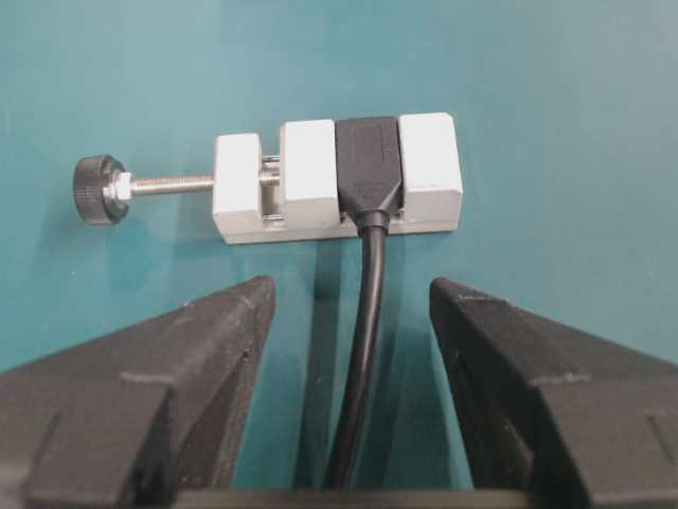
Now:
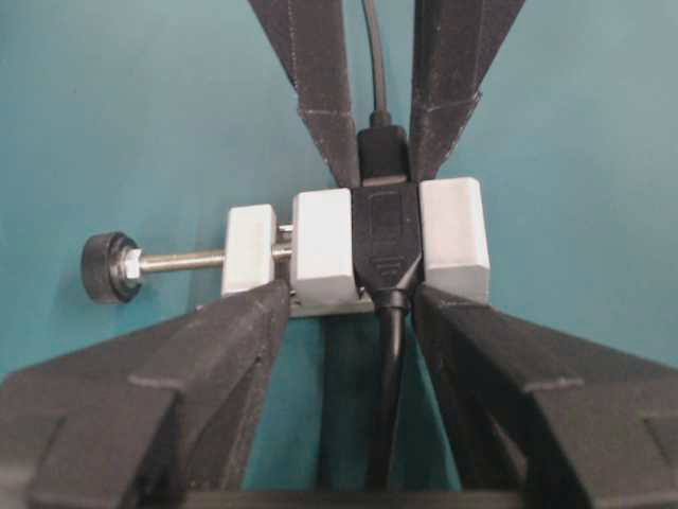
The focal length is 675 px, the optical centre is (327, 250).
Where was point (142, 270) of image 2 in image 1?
[133, 192]
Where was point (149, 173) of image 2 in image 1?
[138, 101]
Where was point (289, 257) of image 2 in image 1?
[277, 182]
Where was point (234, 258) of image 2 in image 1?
[223, 183]
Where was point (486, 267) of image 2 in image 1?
[460, 192]
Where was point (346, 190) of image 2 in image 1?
[330, 121]
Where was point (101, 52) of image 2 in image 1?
out of view
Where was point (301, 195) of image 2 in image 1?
[287, 124]
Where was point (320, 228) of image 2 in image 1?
[306, 153]
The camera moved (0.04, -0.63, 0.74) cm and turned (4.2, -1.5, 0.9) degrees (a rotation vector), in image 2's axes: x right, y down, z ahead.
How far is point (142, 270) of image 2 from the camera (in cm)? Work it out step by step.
Same point in image 1: (133, 192)
Lens distortion: small
With the camera's turn undone = (133, 192) rotated by (-4.2, 1.5, -0.9) degrees = (152, 245)
Shift in y = 245 - 270 = -25 px
Pixels from centre = 245 - 250 = -5 px
Depth = (focal length * move down - pixels from centre * move ahead) / shift = (675 * (-0.63) - (-5) * 0.74) / (-25) = (-425.25 - (-3.7)) / (-25) = -421.55 / (-25) = 16.9 cm
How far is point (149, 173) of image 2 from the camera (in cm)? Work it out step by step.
Same point in image 1: (138, 101)
Lens distortion: small
With the camera's turn undone = (138, 101) rotated by (-4.2, 1.5, -0.9) degrees = (157, 156)
Shift in y = 156 - 173 = -17 px
Pixels from centre = 156 - 250 = -94 px
Depth = (focal length * move down - pixels from centre * move ahead) / shift = (675 * (-0.63) - (-94) * 0.74) / (-17) = (-425.25 - (-69.56)) / (-17) = -355.69 / (-17) = 20.9 cm
